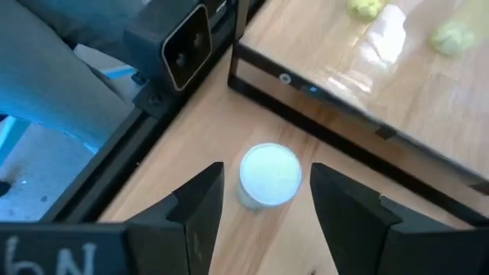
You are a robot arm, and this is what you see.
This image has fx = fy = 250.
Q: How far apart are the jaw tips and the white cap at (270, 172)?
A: 8 mm
